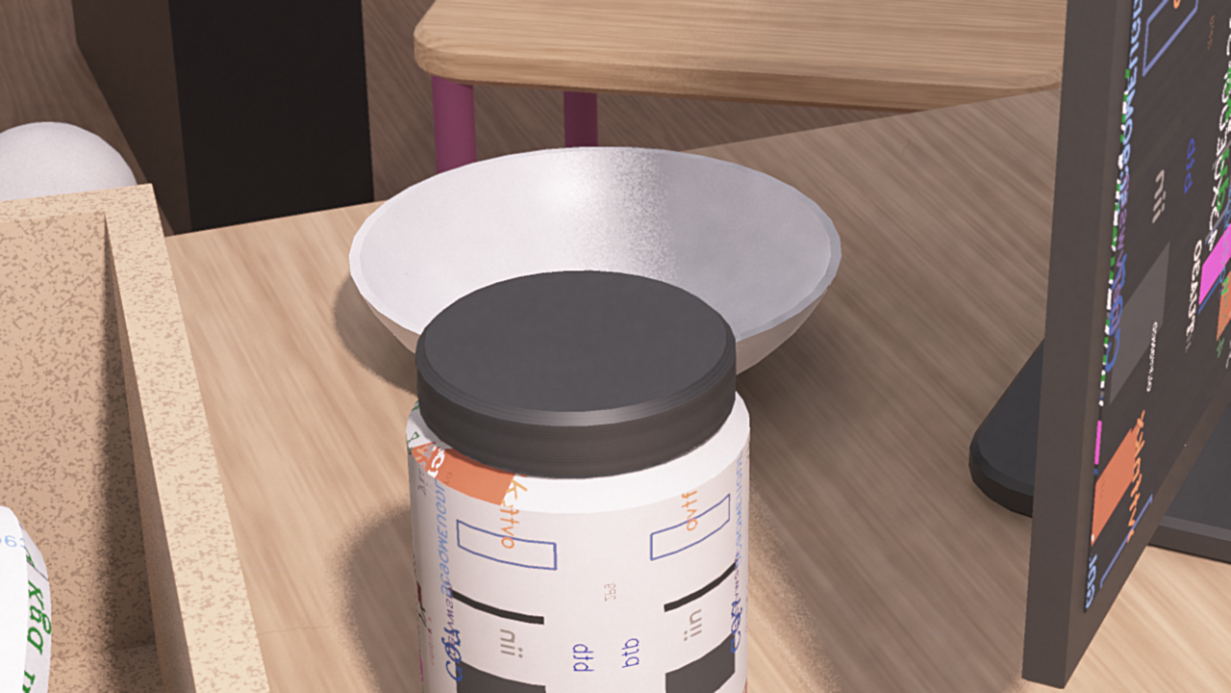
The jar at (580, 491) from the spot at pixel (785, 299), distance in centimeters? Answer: 26.5 cm
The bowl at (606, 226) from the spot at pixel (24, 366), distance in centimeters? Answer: 25.8 cm
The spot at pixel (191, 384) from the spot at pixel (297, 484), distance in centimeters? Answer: 20.1 cm
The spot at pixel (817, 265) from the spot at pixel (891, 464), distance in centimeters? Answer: 7.4 cm
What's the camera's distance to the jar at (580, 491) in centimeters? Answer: 52.1 cm
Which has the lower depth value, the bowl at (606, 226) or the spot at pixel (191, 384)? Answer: The spot at pixel (191, 384)
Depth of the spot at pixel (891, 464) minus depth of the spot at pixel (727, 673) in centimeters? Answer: 16.6 cm
